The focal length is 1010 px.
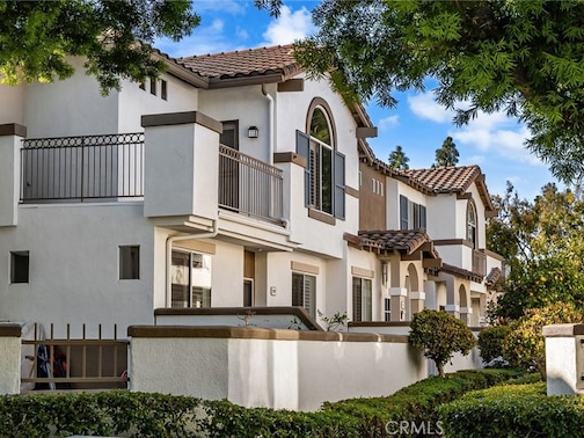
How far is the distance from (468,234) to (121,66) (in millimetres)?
27686

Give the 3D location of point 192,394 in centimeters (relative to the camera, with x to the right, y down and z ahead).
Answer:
(-135, 239, 1382)

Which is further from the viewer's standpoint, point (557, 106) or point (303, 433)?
point (303, 433)

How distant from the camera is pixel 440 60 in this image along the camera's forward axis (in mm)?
10489

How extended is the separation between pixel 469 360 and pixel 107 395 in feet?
62.6

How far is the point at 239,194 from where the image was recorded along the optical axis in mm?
20487

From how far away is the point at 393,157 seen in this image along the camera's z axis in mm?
76670

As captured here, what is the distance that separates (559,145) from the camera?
34.7 feet

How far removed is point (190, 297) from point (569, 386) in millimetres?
8092

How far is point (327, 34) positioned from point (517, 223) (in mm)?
43989

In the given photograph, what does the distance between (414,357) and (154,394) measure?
11.4 meters

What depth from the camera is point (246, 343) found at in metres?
14.2

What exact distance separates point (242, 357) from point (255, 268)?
911 cm

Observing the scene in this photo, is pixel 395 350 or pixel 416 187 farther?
pixel 416 187

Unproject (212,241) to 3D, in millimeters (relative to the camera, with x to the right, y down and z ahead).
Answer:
(-1623, 462, 20754)

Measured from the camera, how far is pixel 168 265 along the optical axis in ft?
60.7

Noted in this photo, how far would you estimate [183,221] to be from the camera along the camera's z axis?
17833mm

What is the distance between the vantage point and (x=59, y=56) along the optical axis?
549 inches

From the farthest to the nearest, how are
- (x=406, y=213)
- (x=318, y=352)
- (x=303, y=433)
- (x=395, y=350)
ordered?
(x=406, y=213), (x=395, y=350), (x=318, y=352), (x=303, y=433)

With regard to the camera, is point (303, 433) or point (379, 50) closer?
point (379, 50)

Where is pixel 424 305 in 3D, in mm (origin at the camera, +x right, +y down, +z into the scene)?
(4453, 2897, 34052)

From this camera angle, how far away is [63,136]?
64.5 feet

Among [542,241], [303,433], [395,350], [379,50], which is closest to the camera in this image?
[379,50]
